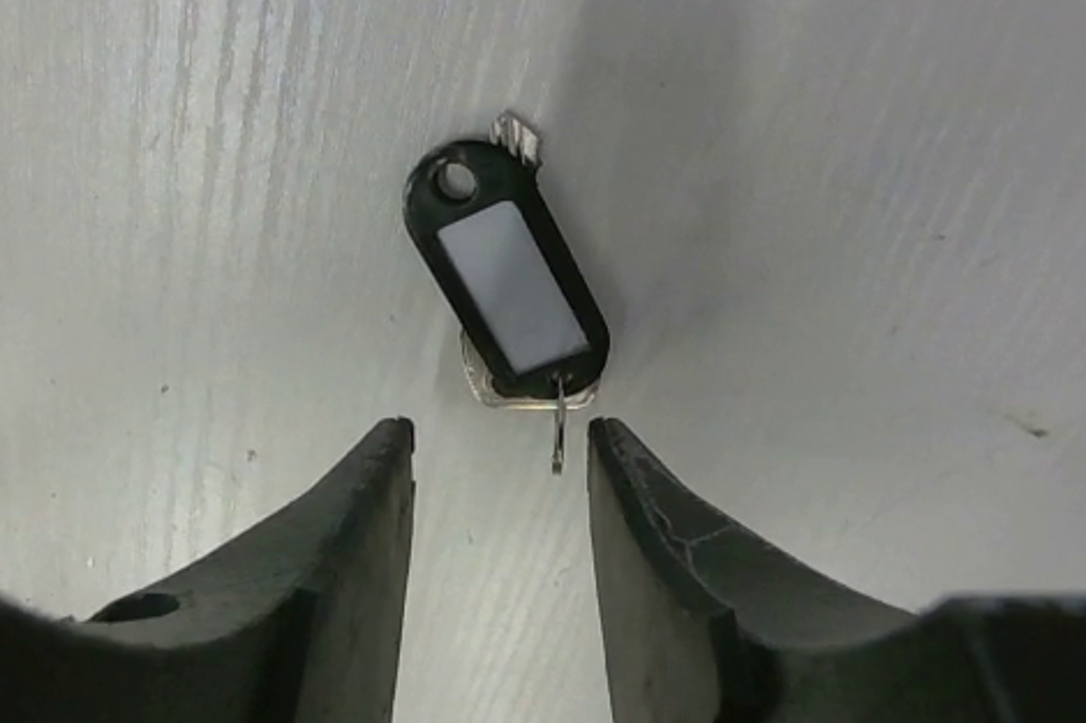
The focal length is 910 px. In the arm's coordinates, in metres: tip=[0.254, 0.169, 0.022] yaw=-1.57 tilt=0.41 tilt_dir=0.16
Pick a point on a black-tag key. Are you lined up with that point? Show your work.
Black-tag key: pixel (509, 273)
Going straight down, the gripper lands at: (505, 400)
Offset right in the picture ≈ 0.000 m
Offset up in the picture ≈ 0.023 m
Picture right, in the arm's axes = (cos(yaw), sin(yaw)) = (cos(-1.57), sin(-1.57)) = (0.001, -1.000)
Picture up, in the arm's axes = (-sin(yaw), cos(yaw)) = (1.000, 0.001)
Move = offset right × picture right + offset up × picture up = 0.000 × (0.001, -1.000) + 0.023 × (1.000, 0.001) = (0.023, 0.000) m
Target = tip + move = (0.254, 0.169) + (0.023, 0.000) = (0.277, 0.169) m
Distance to move = √(0.023² + 0.000²) = 0.023 m
Lined up (within 0.02 m)? 0.023 ≥ 0.02, so no
